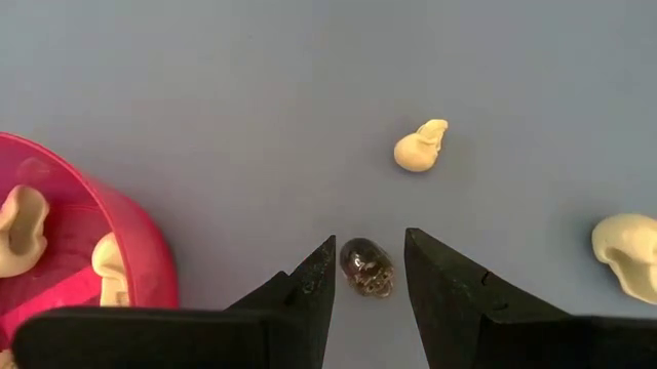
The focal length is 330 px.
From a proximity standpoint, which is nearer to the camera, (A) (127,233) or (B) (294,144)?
(A) (127,233)

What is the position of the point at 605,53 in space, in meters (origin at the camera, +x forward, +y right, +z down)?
(0.141, 0.117, -0.057)

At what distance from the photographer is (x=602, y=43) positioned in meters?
0.141

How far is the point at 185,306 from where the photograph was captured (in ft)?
0.432

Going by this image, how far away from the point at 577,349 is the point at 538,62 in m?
0.139

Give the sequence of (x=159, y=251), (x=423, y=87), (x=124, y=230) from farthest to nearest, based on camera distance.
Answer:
(x=423, y=87), (x=159, y=251), (x=124, y=230)

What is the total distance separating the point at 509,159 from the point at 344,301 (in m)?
0.088

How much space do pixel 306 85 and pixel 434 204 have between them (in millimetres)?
73

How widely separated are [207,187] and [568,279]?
0.148 meters

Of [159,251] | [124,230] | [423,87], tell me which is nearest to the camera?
[124,230]

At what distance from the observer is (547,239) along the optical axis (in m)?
0.131

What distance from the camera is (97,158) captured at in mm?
141

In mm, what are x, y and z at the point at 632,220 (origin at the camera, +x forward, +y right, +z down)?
(115, 106, 12)

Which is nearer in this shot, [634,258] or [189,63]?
[634,258]

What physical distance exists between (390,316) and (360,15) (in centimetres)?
12.8

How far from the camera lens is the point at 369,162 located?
0.137m

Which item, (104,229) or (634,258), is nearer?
(634,258)

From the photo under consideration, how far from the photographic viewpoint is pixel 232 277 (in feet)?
0.435

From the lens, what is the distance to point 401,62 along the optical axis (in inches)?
5.63

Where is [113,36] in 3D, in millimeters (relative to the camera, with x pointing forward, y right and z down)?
(150, -99, -69)

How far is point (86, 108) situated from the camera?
0.476 feet

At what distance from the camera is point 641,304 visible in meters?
0.126

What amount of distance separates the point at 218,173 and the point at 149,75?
56 millimetres
